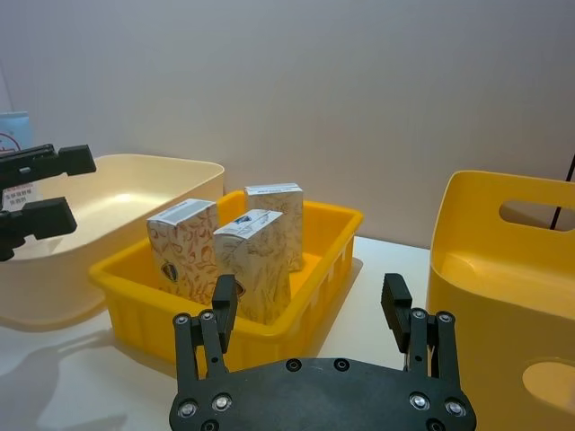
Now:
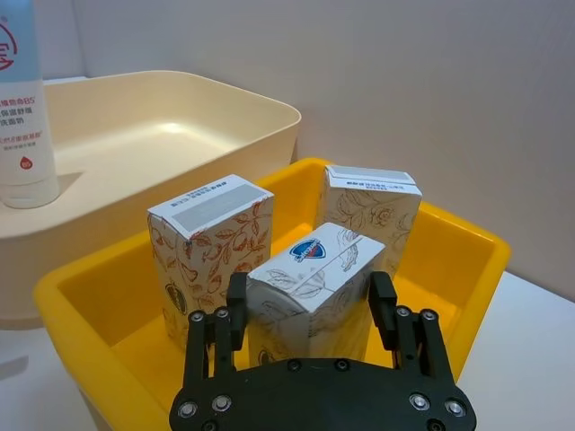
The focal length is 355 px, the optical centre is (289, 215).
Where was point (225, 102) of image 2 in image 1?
[164, 170]
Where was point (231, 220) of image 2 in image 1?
[195, 217]
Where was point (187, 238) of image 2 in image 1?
[174, 225]
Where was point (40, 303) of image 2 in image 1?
[95, 277]
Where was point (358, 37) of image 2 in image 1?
[251, 111]
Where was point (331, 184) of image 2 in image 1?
[249, 194]
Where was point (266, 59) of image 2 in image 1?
[191, 134]
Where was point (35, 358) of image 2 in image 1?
[77, 340]
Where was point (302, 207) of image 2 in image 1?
hidden
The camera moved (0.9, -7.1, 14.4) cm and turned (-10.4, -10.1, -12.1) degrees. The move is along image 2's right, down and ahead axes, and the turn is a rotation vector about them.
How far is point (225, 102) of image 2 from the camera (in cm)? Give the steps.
Same point in image 1: (164, 170)
Lens distortion: small
Corrected for the turn = (164, 170) rotated by (10.4, 10.1, 12.1) degrees = (245, 87)
Parallax in x = 245 - 225 = 20 px
Pixels from centre = 245 - 289 = -44 px
Depth = (focal length × move right - pixels from centre × move ahead) / parallax = (355 × 0.9 - (-44) × 14.4) / 20 = (319.5 - (-633.6)) / 20 = 953.1 / 20 = 47.7 cm
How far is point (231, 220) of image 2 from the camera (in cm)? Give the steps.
Same point in image 1: (195, 217)
Lens distortion: small
Corrected for the turn = (195, 217) rotated by (10.4, 10.1, 12.1) degrees = (267, 140)
Parallax in y = 140 - 220 = -80 px
Pixels from centre = 140 - 215 = -75 px
Depth = (focal length × move down - pixels from centre × move ahead) / parallax = (355 × (-7.1) - (-75) × 14.4) / (-80) = (-2520.5 - (-1080)) / (-80) = -1440.5 / (-80) = 18.0 cm
